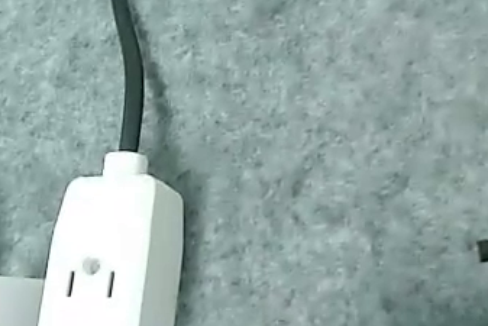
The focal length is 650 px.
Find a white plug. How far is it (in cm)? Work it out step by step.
Location: (116, 242)
Endpoints: (51, 252), (180, 269)
Apparent size = sqrt((180 - 51)^2 + (269 - 252)^2) = 130 px
Real size: about 3.3 cm
Distance from the camera = focal length * real size / apparent size = 650 * 3.3 / 130 = 16.5 cm
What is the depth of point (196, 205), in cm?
18.5
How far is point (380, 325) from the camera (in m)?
0.159
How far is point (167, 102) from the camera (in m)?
0.196
